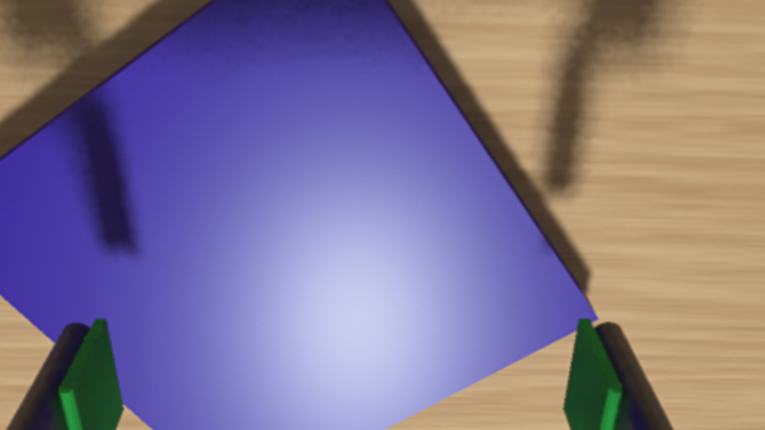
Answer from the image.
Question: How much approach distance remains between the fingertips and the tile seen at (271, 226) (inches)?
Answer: about 0.8 inches

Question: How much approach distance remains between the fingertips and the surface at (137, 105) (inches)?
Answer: about 0.8 inches

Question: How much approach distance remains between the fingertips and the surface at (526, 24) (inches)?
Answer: about 1.1 inches

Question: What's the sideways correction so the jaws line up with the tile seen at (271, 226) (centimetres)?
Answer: 1.3 centimetres to the left

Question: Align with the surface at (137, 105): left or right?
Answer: left

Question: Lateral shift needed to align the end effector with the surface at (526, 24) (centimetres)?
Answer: 3.0 centimetres to the right

